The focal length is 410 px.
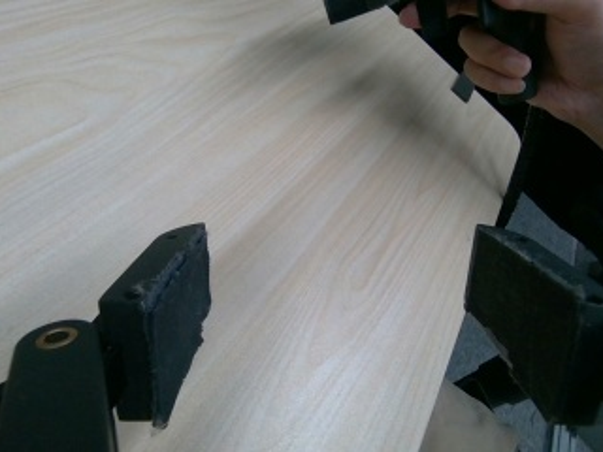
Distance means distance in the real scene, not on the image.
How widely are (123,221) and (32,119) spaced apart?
6.3cm

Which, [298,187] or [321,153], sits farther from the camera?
[321,153]

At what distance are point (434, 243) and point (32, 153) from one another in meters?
0.232

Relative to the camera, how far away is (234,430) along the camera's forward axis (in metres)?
0.162

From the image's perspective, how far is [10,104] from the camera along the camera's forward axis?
0.182 meters

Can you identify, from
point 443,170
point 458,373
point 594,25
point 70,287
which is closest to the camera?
point 70,287

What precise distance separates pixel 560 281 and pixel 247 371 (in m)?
0.135

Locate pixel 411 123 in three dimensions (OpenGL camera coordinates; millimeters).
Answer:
(89, 83, -330)

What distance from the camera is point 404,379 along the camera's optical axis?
21.1 centimetres

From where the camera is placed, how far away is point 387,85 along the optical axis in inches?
13.34

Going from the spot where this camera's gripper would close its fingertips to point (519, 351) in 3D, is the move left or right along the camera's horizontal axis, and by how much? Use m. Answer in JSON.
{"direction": "right", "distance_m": 0.033}

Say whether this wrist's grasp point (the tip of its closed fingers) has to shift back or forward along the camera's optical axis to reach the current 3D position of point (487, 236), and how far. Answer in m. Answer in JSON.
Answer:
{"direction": "back", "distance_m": 0.020}

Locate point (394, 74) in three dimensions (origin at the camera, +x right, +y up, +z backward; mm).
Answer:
(81, 132, -353)

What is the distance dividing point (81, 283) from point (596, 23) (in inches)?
11.30

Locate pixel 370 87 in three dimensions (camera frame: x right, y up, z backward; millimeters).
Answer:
(55, 111, -326)

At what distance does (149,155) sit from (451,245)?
201mm

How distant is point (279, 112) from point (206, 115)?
0.169 ft

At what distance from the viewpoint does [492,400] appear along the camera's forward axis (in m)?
0.476

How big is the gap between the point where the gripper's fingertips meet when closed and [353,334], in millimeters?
110

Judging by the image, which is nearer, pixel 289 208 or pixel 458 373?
pixel 289 208

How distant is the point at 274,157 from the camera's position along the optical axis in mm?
242

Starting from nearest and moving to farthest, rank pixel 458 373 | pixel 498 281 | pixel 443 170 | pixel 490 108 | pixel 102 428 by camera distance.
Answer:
pixel 102 428 → pixel 498 281 → pixel 443 170 → pixel 490 108 → pixel 458 373

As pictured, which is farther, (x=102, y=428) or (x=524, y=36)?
(x=524, y=36)

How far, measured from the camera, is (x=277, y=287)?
202mm

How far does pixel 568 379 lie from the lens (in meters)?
0.070

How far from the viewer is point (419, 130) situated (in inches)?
12.97

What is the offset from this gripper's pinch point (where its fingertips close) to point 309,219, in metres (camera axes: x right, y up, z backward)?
(-0.006, 0.010, -0.120)
